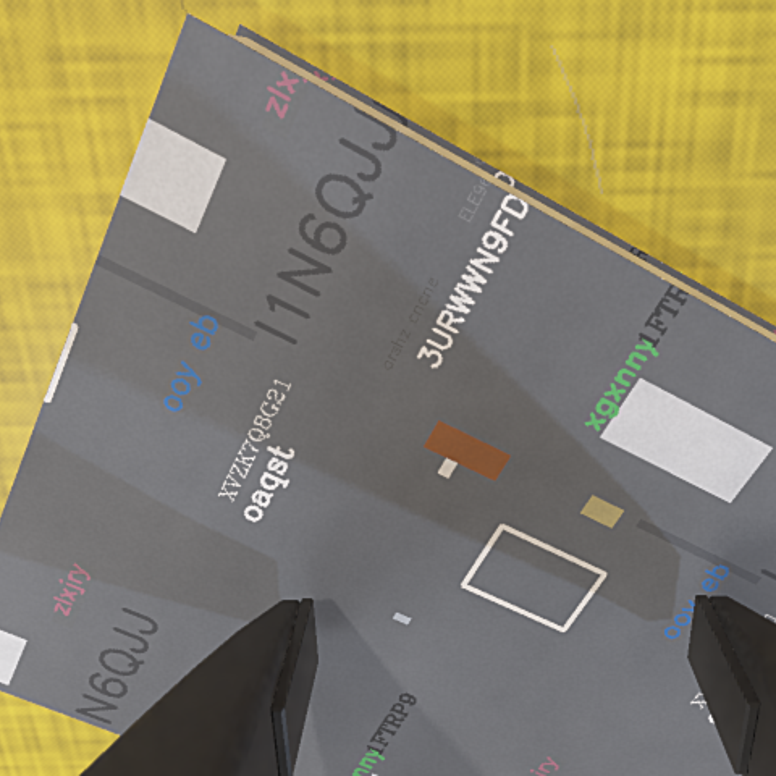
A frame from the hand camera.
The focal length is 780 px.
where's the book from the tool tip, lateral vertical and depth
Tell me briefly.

Head 11mm to the left, 35mm up and 5mm forward.

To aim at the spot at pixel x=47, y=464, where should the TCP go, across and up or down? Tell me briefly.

The offset is 87mm to the left and 34mm up.

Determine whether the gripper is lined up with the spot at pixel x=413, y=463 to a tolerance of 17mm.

No.

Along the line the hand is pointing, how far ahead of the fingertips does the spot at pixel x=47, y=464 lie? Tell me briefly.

6mm forward.

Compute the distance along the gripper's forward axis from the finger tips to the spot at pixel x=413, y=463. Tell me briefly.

Roughly 5mm ahead of the tips.

